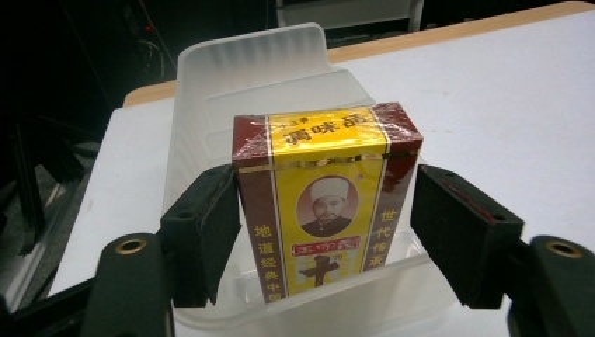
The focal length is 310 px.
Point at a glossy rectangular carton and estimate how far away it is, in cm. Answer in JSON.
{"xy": [323, 162], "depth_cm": 8.9}
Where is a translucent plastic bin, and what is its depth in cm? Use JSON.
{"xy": [263, 73], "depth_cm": 27.9}
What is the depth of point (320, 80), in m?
0.259
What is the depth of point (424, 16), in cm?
192.4
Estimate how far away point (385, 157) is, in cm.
9.0
